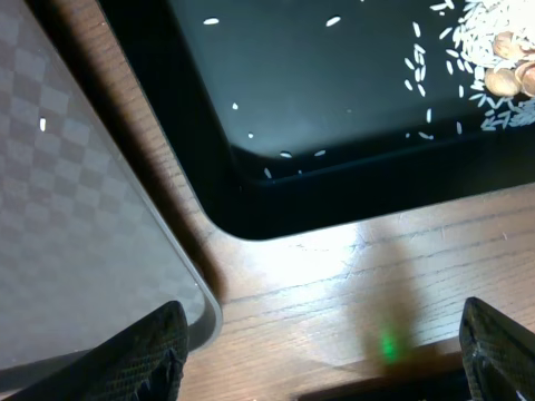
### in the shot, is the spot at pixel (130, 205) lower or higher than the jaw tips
higher

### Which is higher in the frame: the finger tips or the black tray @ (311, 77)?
the black tray @ (311, 77)

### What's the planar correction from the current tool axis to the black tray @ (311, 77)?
left: 0.003 metres / up: 0.052 metres

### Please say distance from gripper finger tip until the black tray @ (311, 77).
0.124 metres

